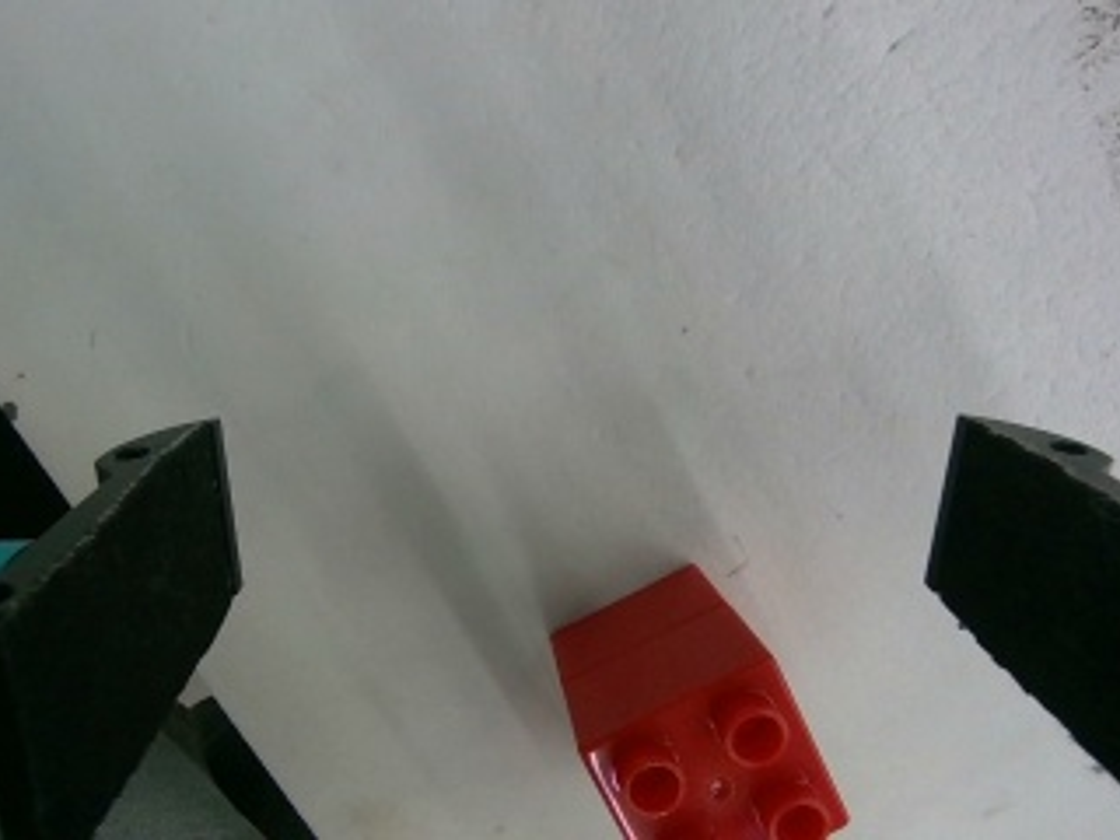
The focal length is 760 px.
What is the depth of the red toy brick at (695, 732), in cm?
10.7
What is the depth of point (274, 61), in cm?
12.7
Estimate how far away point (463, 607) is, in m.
0.143
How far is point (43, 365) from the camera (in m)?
0.131
